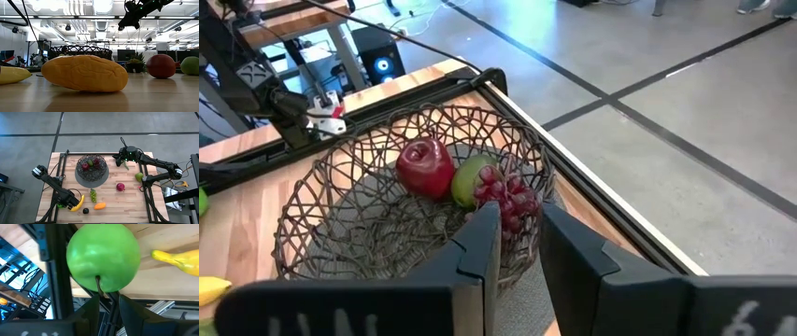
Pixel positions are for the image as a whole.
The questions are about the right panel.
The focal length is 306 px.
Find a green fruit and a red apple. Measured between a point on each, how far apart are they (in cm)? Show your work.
Green fruit: at (471, 180), depth ≈ 39.6 cm
Red apple: at (426, 168), depth ≈ 39.9 cm
Offset in the image plane ≈ 6.2 cm
Depth offset = 39.9 - 39.6 = 0.3 cm
Straight-line distance = √(offset in the image plane² + depth offset²) = √(6.2² + 0.3²) = 6.2 cm
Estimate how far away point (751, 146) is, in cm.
155.9
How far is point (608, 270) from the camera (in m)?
0.061
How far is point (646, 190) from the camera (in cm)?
144.4
